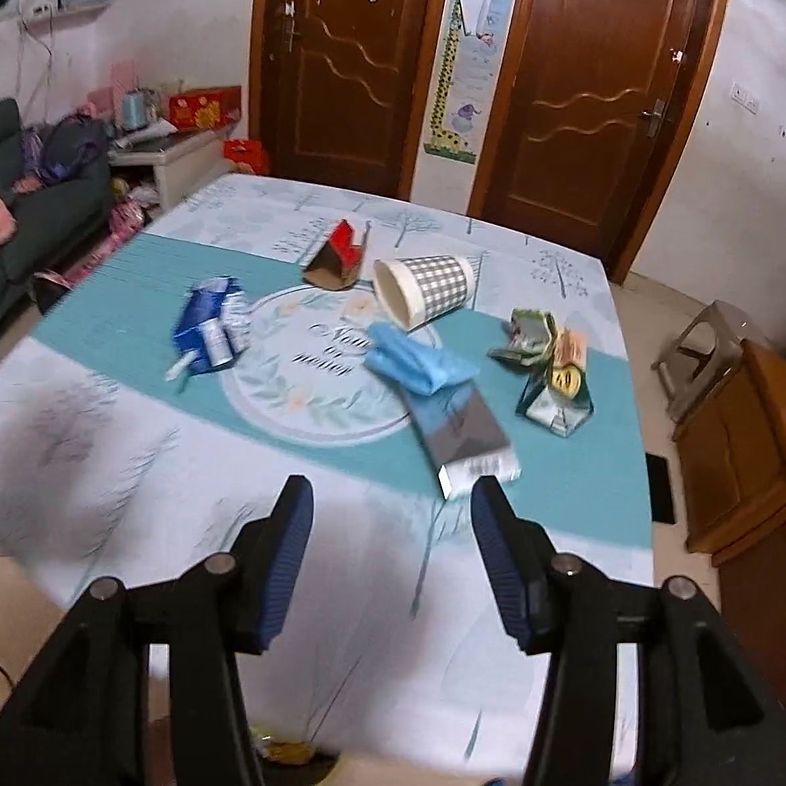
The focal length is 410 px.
> From this photo, how wide is the cup at (424, 290)? Report lengths in centimetres. Leave out the unit.
6.5
> Which is further into the scene, the silver box at (461, 433) or the cup at (424, 290)?
cup
> Guess the length of the cup at (424, 290). Report lengths in centimetres. Leave out the unit.
10.1
